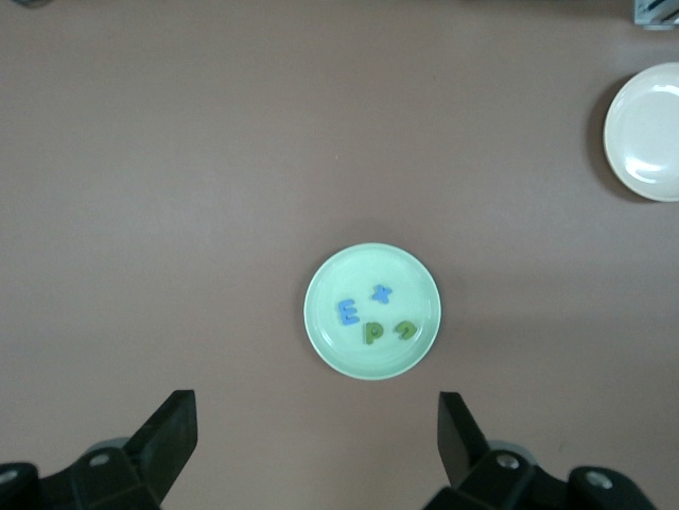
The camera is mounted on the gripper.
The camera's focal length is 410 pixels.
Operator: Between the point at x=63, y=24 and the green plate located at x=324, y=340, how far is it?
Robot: ~0.605 metres
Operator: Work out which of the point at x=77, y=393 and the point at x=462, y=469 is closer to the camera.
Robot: the point at x=462, y=469
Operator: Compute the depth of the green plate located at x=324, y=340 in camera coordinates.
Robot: ~0.618 metres
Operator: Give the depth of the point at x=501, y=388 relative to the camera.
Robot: ~0.637 metres
